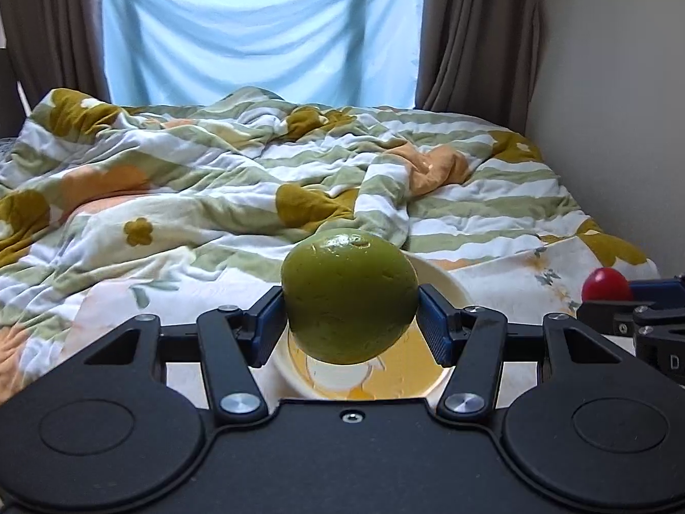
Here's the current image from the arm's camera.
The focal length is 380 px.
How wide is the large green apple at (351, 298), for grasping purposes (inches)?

1.8 in

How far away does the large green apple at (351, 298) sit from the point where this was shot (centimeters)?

11.9 cm

